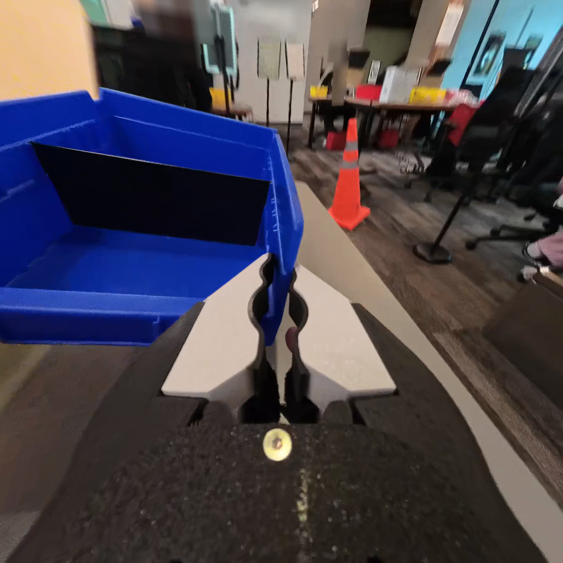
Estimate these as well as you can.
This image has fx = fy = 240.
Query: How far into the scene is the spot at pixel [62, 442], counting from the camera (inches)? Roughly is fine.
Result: Approximately 7 in.
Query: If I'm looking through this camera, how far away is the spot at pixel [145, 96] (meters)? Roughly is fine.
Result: The spot at pixel [145, 96] sits about 1.43 m away.
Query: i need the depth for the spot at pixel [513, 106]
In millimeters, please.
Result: The camera is 1867 mm from the spot at pixel [513, 106].
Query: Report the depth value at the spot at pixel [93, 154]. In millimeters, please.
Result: Depth: 192 mm.
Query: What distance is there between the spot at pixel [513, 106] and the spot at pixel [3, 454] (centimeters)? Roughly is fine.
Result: approx 305 cm
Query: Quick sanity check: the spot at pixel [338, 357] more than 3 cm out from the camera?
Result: Yep
